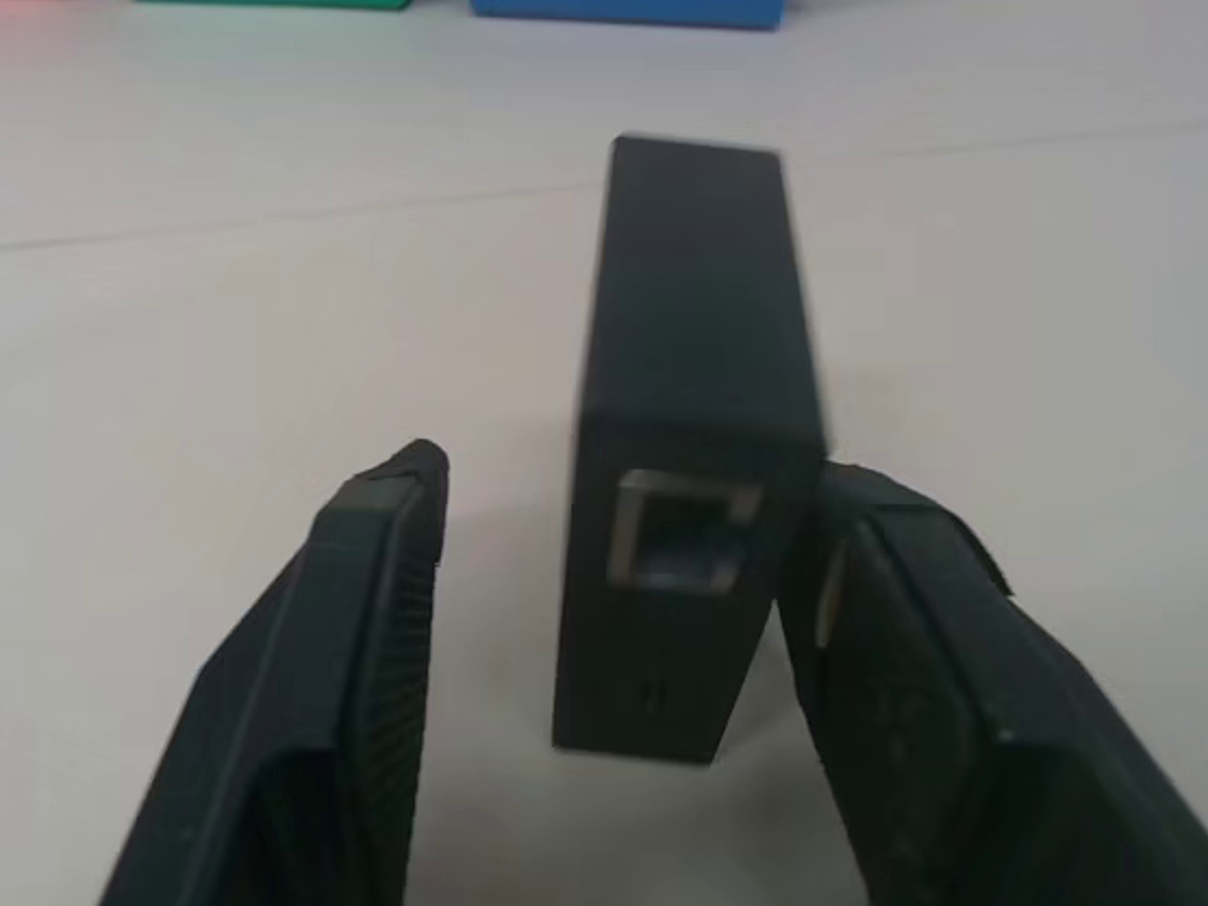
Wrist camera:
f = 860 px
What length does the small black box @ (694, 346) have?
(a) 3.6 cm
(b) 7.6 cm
b
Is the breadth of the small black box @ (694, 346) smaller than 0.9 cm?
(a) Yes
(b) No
b
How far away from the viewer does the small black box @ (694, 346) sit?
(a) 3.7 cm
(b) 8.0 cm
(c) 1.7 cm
b
